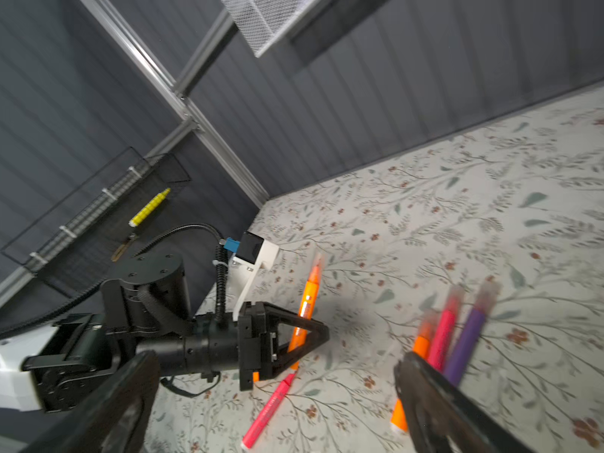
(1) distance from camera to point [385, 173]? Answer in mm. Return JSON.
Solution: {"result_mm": 608}
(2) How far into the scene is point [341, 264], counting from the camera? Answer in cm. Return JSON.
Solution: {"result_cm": 49.7}
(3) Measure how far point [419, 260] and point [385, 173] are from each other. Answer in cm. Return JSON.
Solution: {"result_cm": 26.4}
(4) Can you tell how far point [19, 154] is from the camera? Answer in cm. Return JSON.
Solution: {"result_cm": 51.4}
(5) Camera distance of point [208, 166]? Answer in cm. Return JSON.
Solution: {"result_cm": 85.8}
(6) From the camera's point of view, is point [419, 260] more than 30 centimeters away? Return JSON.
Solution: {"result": true}
